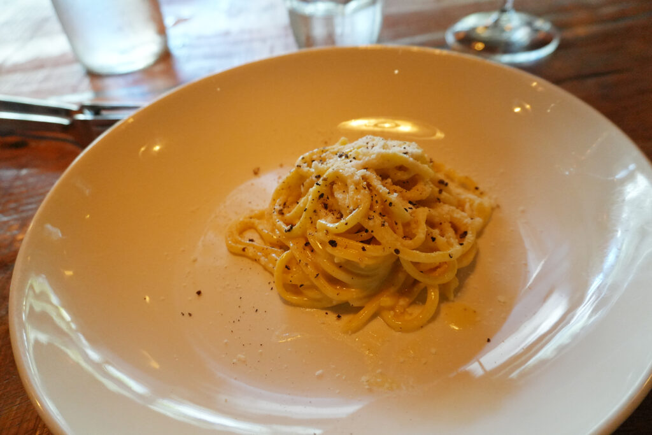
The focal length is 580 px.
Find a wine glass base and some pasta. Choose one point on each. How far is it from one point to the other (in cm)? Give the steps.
Wine glass base: pixel (504, 35), depth ≈ 37.7 cm
Pasta: pixel (367, 232), depth ≈ 25.3 cm
Difference across the image ≈ 15.9 cm
Depth difference = 37.7 − 25.3 = 12.4 cm
Total distance = √(difference across the image² + depth difference²) = √(15.9² + 12.4²) = 20.2 cm
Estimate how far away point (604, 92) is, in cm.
32.5
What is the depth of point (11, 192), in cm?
30.3
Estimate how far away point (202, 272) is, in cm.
25.5
